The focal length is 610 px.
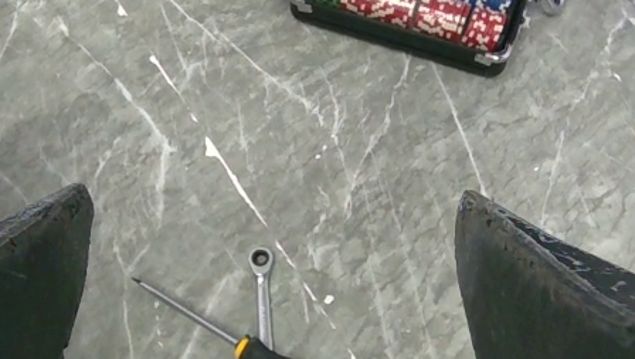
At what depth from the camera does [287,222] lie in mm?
491

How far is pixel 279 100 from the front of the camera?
546mm

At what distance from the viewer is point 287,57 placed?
1.864ft

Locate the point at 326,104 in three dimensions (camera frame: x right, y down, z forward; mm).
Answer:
(8, -67, 543)

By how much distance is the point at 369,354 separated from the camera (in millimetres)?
443

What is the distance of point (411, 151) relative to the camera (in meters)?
0.519

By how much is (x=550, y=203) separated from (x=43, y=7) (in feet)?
1.701

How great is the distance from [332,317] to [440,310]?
78mm

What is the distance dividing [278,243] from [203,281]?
2.51 inches

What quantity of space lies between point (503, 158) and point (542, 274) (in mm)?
434

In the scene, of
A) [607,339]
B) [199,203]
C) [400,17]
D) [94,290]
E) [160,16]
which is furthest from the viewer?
[160,16]

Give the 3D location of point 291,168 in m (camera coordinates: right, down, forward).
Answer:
(-0.022, -0.010, 0.514)

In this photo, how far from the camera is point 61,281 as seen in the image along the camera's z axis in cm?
12.9

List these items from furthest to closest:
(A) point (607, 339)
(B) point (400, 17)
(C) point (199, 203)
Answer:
(B) point (400, 17) → (C) point (199, 203) → (A) point (607, 339)

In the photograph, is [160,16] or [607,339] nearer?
[607,339]

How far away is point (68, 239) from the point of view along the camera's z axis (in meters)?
0.131

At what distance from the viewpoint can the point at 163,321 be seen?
1.493 feet

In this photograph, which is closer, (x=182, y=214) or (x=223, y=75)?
(x=182, y=214)

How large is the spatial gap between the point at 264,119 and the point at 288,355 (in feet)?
0.659

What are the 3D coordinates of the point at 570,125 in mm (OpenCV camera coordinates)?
(216, -47, 527)

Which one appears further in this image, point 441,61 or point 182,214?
point 441,61

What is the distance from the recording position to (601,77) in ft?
1.810

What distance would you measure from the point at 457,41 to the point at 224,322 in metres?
0.306
